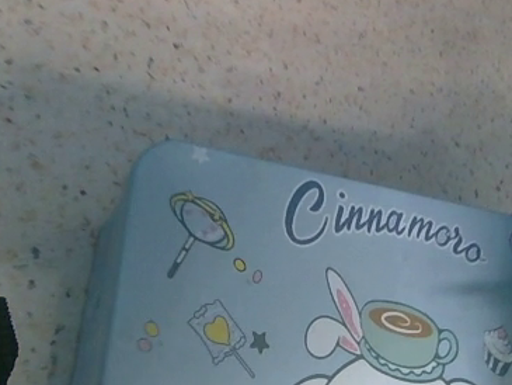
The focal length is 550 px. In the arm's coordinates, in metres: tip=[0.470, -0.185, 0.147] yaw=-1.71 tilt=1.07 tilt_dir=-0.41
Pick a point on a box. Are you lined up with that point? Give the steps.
Box: at (288, 315)
Where the gripper would land, going straight down: (173, 364)
Error right in the image: about 0.033 m
Error up in the image: about 0.016 m
Image right, in the arm's axes = (cos(yaw), sin(yaw)) = (cos(-1.71), sin(-1.71)) = (-0.139, -0.990)
Image up, in the arm's axes = (-sin(yaw), cos(yaw)) = (0.990, -0.139)
Move = error right * image right + error up * image up = 0.033 * (-0.139, -0.990) + 0.016 * (0.990, -0.139) = (0.011, -0.035) m
Goal = tip + move = (0.470, -0.185) + (0.011, -0.035) = (0.481, -0.220) m
Length of the move = sqrt(0.011^2 + (-0.035)^2) = 0.037 m
Lined up (within 0.02 m)? 0.037 >= 0.02, so no
